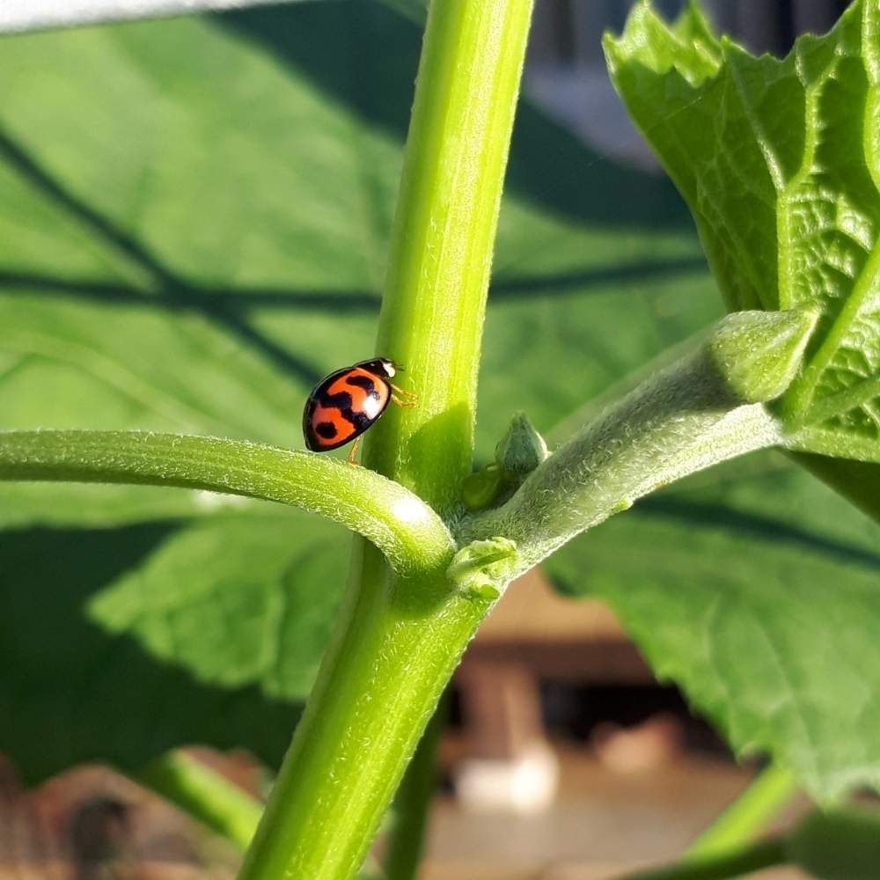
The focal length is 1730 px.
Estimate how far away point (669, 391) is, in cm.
7.8
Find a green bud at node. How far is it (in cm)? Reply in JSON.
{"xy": [520, 450], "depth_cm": 8.3}
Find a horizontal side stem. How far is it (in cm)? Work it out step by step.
Position in the image: (655, 436)
Edges: (459, 544), (813, 325)
Size in pixels = sqrt((813 - 459)**2 + (544 - 325)**2) = 416 px
Actual size ~ 1.9 cm
Distance = focal length * actual size / size in pixels = 1730 * 1.9 / 416 = 7.9 cm
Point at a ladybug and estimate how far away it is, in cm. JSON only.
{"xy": [350, 404], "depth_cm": 10.2}
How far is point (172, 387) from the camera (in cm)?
14.9
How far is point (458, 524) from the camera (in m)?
0.083
